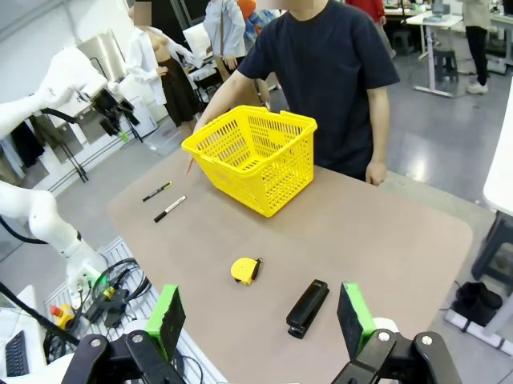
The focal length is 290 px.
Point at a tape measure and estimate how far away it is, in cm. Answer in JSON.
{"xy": [244, 268], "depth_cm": 64.9}
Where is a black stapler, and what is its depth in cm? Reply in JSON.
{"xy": [305, 310], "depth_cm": 50.7}
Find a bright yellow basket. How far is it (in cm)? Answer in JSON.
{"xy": [253, 152], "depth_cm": 100.7}
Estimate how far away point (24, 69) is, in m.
2.85
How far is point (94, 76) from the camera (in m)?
0.66
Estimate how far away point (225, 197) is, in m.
0.91
